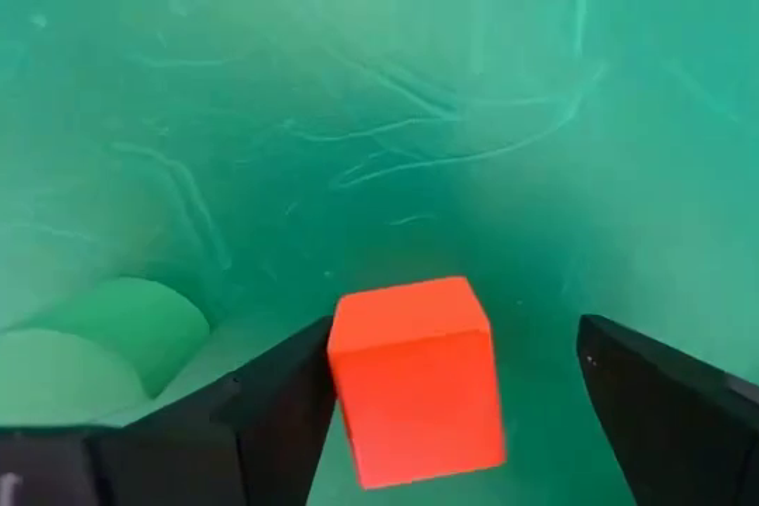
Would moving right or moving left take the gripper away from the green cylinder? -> right
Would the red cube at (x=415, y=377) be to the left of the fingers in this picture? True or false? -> true
